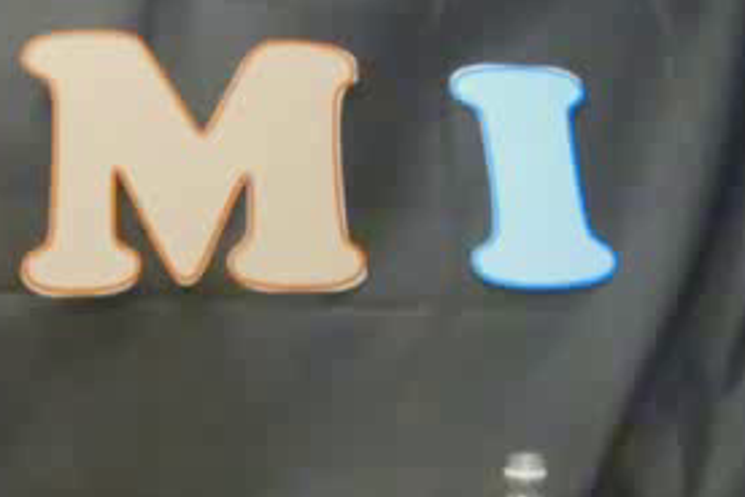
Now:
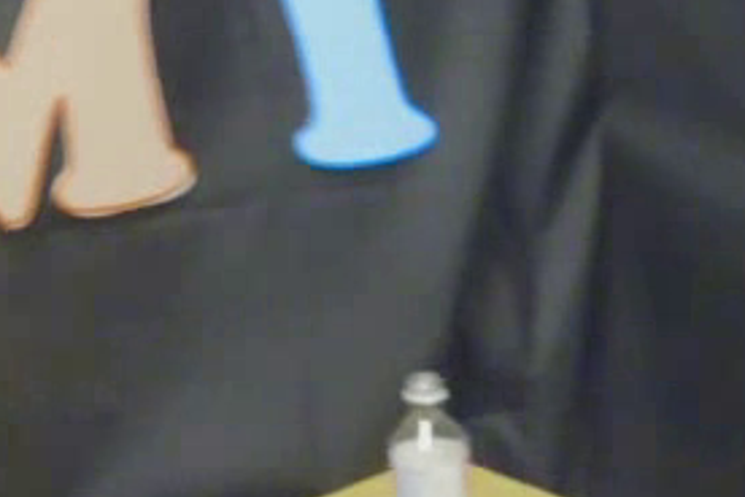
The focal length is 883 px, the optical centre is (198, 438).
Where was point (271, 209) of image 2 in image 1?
[438, 317]
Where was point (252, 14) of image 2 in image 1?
[445, 128]
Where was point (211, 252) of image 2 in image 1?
[373, 349]
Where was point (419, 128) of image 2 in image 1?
[598, 260]
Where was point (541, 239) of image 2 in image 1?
[723, 393]
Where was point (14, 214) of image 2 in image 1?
[186, 270]
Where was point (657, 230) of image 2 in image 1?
out of view
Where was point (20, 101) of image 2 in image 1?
[209, 169]
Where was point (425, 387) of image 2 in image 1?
[526, 463]
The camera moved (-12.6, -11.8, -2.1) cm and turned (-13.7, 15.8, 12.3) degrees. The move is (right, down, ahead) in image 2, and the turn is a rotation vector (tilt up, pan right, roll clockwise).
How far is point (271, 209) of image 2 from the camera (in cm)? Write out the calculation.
Match in image 1: (438, 317)
Lens distortion: too large to triangulate
Depth ≈ 91.3 cm
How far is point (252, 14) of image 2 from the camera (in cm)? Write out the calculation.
Match in image 1: (445, 128)
Lens distortion: too large to triangulate
Depth ≈ 84.4 cm
